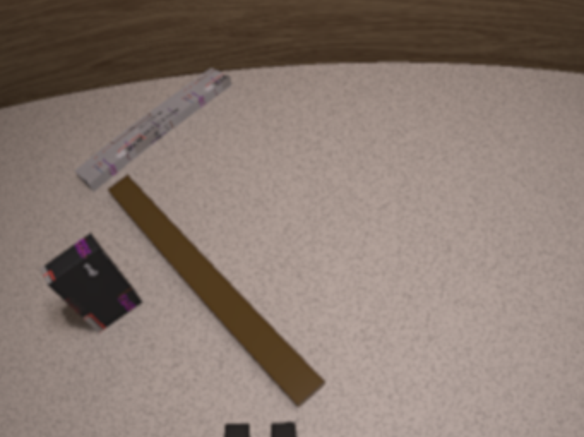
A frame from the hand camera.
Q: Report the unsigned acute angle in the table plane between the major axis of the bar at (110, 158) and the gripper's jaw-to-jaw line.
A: 44°
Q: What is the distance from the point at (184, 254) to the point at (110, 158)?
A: 14.5 centimetres
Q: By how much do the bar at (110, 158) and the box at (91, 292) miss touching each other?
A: 12.4 centimetres
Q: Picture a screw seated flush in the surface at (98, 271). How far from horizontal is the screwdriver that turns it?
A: 0°
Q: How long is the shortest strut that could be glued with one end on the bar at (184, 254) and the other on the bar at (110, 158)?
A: 1.9 centimetres
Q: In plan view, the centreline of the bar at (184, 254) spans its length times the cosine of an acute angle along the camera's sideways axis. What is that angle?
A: 48°
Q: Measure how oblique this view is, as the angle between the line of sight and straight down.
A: 36°
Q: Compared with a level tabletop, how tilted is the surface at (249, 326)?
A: 0°
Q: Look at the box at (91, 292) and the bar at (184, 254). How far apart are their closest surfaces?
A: 3.4 centimetres
